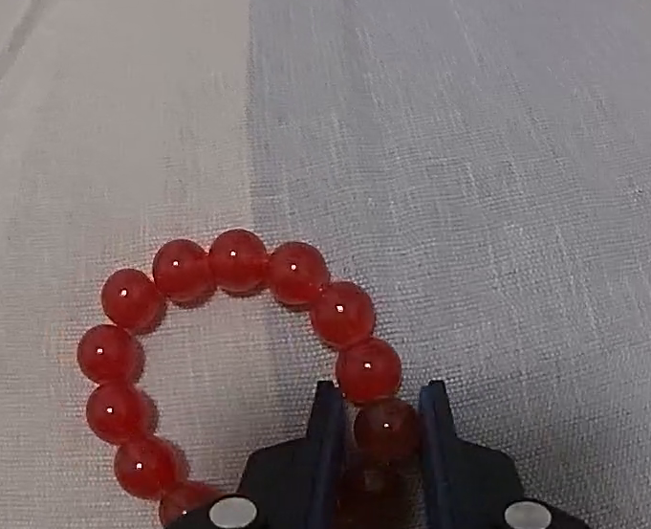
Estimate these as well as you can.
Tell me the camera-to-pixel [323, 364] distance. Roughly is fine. about 122 millimetres
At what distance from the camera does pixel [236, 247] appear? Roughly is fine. about 129 millimetres
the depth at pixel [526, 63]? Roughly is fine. about 155 millimetres
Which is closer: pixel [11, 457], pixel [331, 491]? pixel [331, 491]
